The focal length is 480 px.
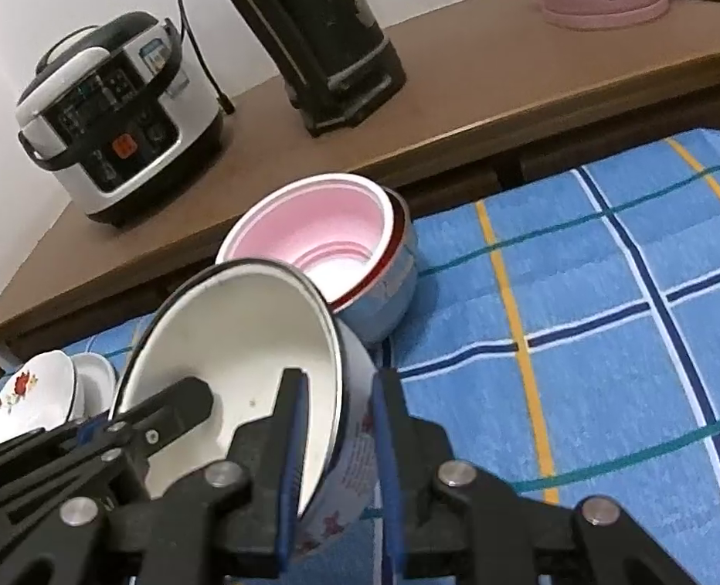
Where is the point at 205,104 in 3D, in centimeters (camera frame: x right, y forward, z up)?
(-17.3, 48.3, 21.1)

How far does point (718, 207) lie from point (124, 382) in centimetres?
33.0

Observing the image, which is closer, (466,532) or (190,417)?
(466,532)

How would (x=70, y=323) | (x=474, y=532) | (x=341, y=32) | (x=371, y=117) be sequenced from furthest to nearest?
(x=70, y=323) → (x=371, y=117) → (x=341, y=32) → (x=474, y=532)

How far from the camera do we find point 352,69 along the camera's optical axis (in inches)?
14.95

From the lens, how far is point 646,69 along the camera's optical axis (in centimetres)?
27.7

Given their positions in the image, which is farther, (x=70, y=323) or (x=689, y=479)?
(x=70, y=323)

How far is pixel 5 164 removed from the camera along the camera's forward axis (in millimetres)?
624

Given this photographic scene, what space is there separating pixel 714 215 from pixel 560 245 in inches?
4.15

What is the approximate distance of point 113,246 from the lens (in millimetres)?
472

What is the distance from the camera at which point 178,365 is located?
0.175 meters

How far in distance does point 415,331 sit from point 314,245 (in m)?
0.102

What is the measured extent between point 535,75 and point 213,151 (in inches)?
14.01

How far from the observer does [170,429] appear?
155 mm

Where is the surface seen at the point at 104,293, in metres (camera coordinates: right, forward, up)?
(-0.269, 0.448, -0.004)

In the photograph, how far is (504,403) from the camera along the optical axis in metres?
0.221

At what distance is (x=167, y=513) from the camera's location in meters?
0.065

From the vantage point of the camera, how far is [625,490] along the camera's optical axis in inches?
6.53

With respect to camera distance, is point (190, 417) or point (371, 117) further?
point (371, 117)

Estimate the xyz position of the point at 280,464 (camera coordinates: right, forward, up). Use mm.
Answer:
(-14, 82, -32)

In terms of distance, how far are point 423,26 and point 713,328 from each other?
0.530 metres

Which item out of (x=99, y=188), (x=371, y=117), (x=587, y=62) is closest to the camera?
(x=587, y=62)

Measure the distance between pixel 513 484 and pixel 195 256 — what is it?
13.01 inches
